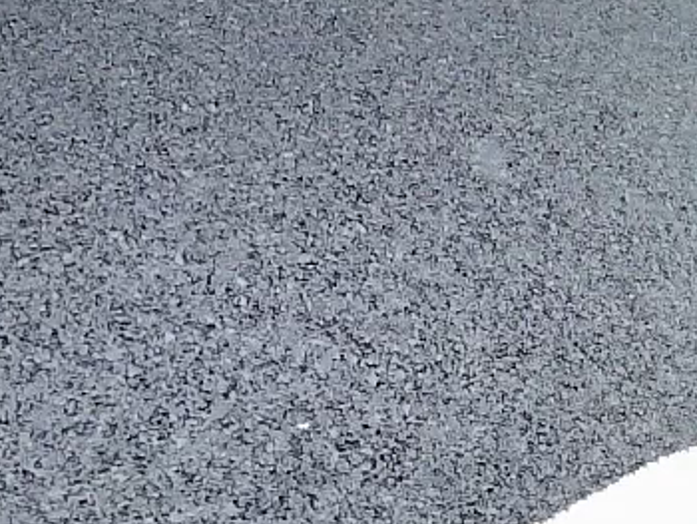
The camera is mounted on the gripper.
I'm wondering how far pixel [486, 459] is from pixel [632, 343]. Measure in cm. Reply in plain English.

The 3D distance between pixel [632, 343] and pixel [486, 459] comes to 6.0 cm.

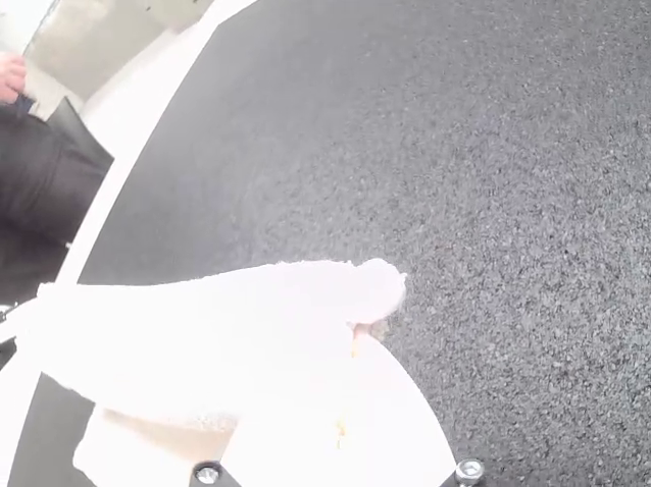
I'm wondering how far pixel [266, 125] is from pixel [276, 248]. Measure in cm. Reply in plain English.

The 3D distance between pixel [276, 248] and pixel [266, 125] comes to 16.2 cm.

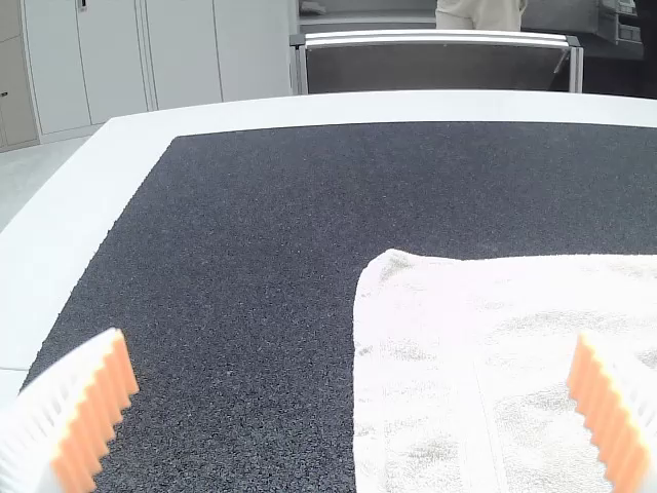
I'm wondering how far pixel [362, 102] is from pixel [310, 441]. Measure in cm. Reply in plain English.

The 3D distance between pixel [310, 441] and pixel [362, 102] comes to 55.7 cm.

